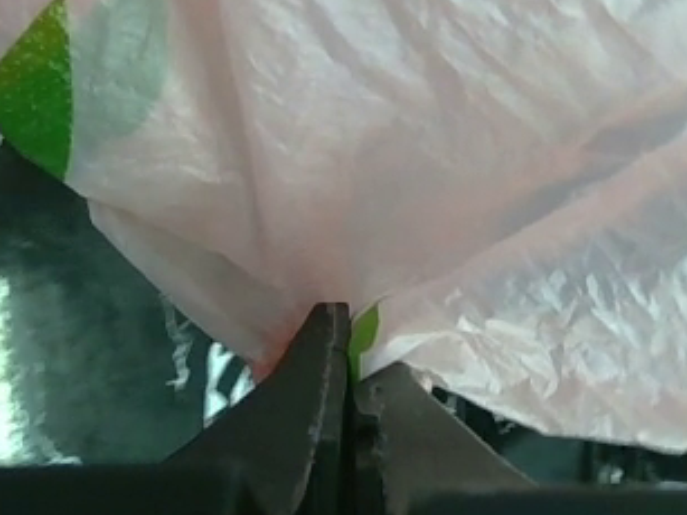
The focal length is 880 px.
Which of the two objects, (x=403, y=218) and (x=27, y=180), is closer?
(x=403, y=218)

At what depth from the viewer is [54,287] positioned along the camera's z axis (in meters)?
0.20

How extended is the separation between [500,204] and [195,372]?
0.12 meters

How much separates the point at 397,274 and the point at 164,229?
4.5 cm

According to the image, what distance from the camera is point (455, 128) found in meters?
0.16

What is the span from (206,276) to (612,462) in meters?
0.41

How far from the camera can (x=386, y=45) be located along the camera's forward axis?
6.53 inches

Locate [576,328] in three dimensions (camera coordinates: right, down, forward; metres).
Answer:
(0.042, 0.013, 0.158)

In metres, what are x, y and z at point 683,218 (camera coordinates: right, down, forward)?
(0.066, -0.008, 0.167)

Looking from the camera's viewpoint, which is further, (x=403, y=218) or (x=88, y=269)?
(x=88, y=269)

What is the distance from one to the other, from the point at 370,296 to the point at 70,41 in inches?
2.73

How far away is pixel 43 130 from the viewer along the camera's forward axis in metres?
0.16

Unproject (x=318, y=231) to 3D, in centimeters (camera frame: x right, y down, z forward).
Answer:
(-0.4, -0.5, 15.4)

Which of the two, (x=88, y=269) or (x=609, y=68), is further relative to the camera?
(x=88, y=269)

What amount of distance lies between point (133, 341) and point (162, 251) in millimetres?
68

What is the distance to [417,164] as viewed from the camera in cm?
16.0

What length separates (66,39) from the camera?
153mm

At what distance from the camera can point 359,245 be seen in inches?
5.93

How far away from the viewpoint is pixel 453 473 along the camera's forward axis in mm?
82

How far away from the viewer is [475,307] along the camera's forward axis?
5.85 inches

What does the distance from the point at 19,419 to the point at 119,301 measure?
0.04 m
